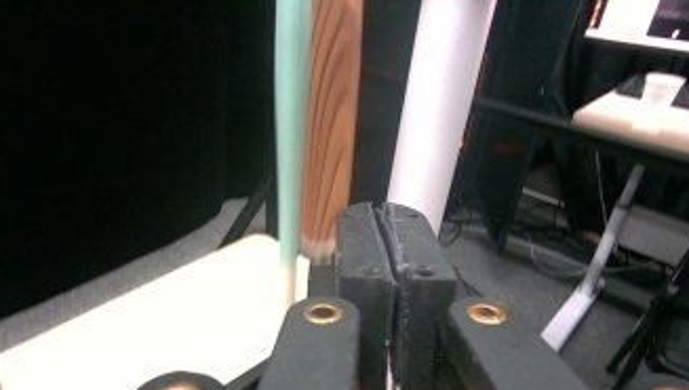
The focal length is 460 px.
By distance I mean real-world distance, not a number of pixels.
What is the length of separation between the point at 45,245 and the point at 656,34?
5.868 ft

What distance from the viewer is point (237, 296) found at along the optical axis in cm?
59.2

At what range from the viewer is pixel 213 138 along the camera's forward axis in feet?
5.25

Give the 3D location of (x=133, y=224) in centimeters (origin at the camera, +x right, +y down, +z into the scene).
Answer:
(-67.8, 9.6, 145.5)

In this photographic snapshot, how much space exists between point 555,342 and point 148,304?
1.25m

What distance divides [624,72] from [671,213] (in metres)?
0.51

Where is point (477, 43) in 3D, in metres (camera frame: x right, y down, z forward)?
(0.035, -0.040, 0.122)

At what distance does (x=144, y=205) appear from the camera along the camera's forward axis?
146.4cm

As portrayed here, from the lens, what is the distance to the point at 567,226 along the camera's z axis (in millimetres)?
2044

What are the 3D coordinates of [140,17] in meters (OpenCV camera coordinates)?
(-0.549, -0.474, 1.232)

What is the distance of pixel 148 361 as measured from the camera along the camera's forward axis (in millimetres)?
486

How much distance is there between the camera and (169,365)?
19.00 inches

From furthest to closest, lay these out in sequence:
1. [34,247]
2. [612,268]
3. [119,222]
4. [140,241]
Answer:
[612,268] → [140,241] → [119,222] → [34,247]

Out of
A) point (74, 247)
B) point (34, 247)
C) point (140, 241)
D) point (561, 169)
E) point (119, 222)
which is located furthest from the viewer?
point (561, 169)

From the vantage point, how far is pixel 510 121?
1.06 meters

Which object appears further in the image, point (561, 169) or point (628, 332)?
point (561, 169)

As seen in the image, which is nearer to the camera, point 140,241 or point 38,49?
point 38,49

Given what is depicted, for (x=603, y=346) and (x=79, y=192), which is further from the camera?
(x=603, y=346)

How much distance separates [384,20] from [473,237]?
98.6 cm

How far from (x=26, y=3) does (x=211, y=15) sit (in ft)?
1.71

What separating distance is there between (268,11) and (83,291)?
1089 mm

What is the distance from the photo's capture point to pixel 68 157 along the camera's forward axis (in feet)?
3.97

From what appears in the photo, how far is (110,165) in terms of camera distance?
131.5 cm
